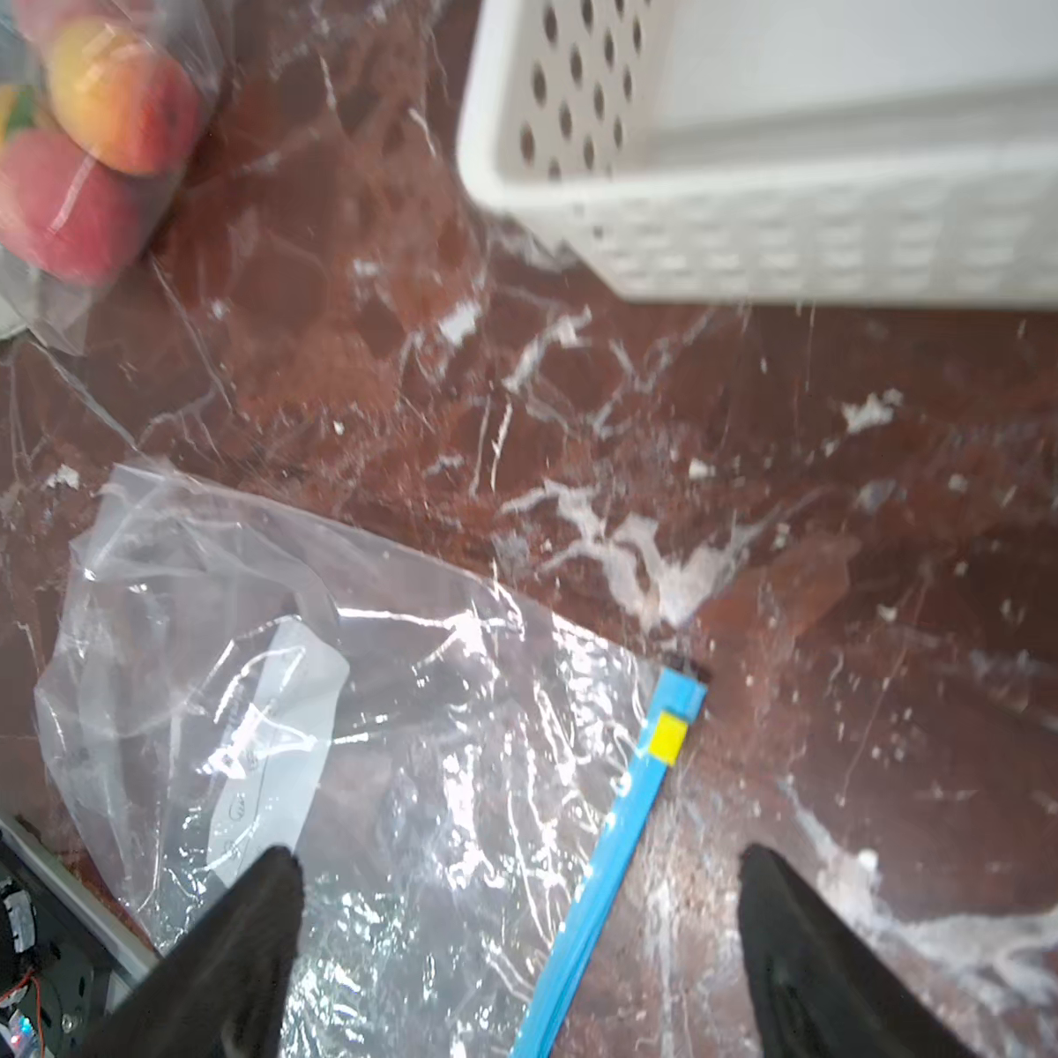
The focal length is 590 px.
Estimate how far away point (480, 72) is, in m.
0.151
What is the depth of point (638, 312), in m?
0.214
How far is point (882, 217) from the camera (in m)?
0.122
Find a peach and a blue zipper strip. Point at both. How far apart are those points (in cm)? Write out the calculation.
Peach: pixel (124, 97), depth ≈ 30.7 cm
Blue zipper strip: pixel (677, 699), depth ≈ 19.1 cm
Gap in the image plane ≈ 36.4 cm
Depth gap = 30.7 − 19.1 = 11.6 cm
Total distance = √(gap in the image plane² + depth gap²) = √(36.4² + 11.6²) = 38.2 cm
